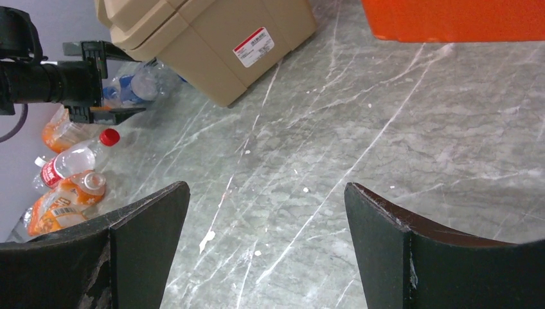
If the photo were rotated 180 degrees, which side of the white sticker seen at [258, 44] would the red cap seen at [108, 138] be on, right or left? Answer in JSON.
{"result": "right"}
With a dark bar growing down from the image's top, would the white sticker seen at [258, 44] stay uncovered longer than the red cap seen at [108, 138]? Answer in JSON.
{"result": "no"}
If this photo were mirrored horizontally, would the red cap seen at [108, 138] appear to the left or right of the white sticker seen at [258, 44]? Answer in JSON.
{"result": "right"}
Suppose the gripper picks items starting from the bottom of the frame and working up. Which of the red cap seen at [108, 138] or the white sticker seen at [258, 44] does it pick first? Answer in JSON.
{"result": "the red cap"}
